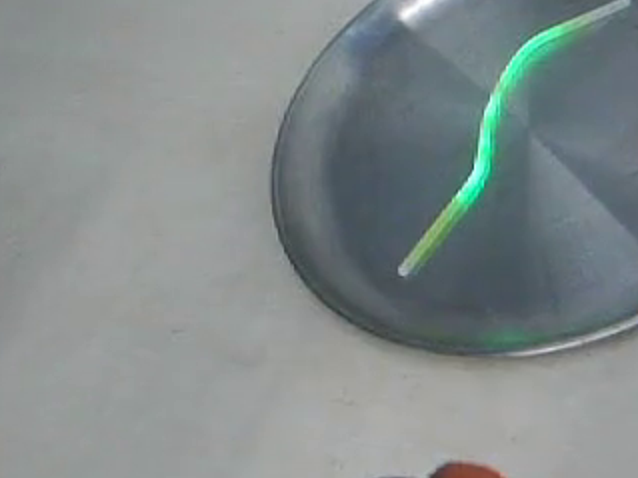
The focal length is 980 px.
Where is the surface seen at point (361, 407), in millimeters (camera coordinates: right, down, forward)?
(18, 72, 422)

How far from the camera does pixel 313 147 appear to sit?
20.16 inches

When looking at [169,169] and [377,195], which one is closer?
[377,195]

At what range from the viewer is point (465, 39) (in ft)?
1.68

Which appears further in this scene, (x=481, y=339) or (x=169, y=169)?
(x=169, y=169)

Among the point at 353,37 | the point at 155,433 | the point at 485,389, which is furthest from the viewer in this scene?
the point at 353,37

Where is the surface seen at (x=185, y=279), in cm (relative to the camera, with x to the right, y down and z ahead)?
(-6.8, 2.1, 51.2)

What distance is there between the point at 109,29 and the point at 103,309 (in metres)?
0.23

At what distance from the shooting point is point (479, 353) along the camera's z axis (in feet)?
1.31

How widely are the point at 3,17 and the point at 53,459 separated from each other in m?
0.38

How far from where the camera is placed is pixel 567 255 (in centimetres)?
41.3

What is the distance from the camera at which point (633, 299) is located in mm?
381

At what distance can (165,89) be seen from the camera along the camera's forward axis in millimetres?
609

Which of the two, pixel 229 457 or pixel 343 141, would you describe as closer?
pixel 229 457

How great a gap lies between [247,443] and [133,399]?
0.240ft

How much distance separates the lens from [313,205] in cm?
49.3

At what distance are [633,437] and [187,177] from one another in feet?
0.96

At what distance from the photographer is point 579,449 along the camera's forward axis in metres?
0.37

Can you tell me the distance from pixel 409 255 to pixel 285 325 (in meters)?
0.07

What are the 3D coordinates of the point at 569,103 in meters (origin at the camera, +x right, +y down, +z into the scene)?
(0.118, -0.064, 0.461)

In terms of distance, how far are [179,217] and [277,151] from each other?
0.222 feet

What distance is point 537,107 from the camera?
468 millimetres

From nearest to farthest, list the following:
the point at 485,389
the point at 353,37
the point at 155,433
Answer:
the point at 485,389 < the point at 155,433 < the point at 353,37
